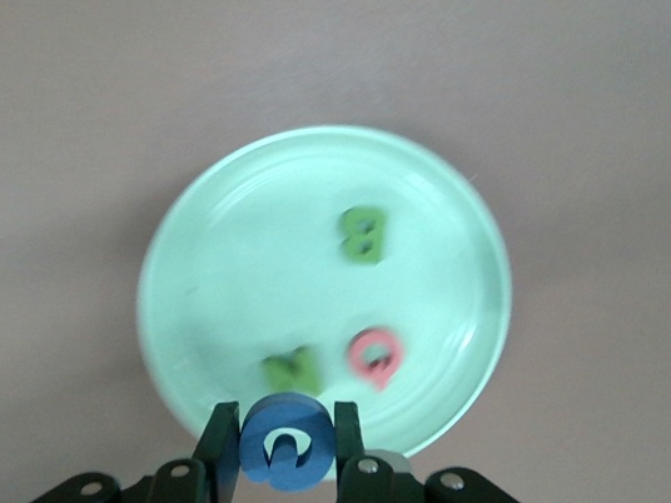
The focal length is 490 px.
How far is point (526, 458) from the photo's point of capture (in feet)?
1.057

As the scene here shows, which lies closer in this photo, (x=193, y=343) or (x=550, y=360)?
(x=193, y=343)

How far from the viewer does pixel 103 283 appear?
269mm

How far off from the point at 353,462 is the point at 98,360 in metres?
0.216

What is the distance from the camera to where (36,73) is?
243 millimetres

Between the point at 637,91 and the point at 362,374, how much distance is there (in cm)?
22.5

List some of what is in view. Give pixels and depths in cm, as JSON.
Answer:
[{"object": "round blue letter", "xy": [284, 448], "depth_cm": 14.8}, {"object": "mint plate", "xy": [253, 238], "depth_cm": 27.0}]

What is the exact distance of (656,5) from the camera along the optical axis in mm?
268

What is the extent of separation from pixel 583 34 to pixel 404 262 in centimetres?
15.8

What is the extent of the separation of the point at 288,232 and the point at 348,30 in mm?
112

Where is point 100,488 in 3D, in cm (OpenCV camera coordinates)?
(-5.2, 5.3, 10.5)

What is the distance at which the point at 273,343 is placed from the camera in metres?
0.285

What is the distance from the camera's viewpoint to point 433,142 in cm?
27.2

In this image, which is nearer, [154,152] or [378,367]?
[154,152]

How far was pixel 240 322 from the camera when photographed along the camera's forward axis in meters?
0.280

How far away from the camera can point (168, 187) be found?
26.2cm

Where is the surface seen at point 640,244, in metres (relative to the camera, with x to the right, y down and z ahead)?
(0.184, -0.004, 0.298)
